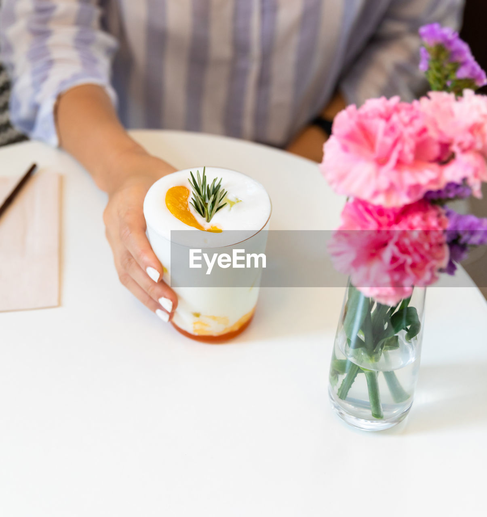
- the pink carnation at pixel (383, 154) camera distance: 41 centimetres
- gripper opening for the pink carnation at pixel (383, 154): 6 centimetres
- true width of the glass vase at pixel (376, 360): 6 centimetres
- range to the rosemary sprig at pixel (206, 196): 57 centimetres
